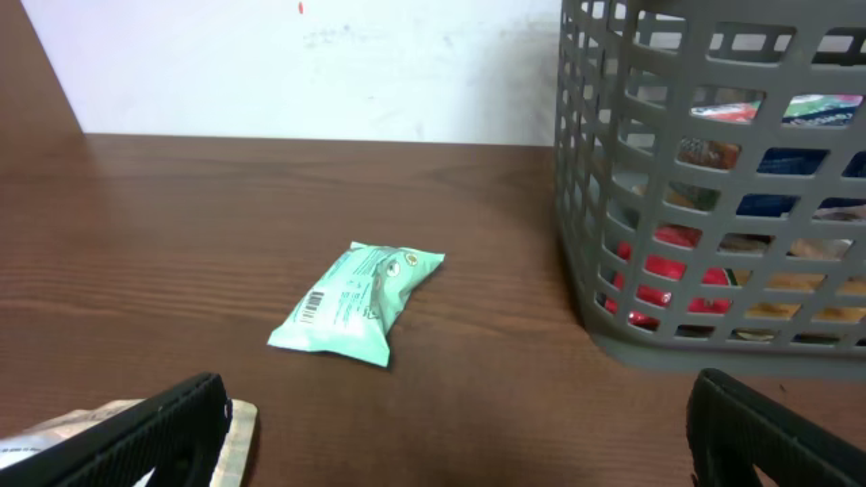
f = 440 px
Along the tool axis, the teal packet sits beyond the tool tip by 17.0 cm.
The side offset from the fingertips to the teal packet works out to 6.0 cm to the left.
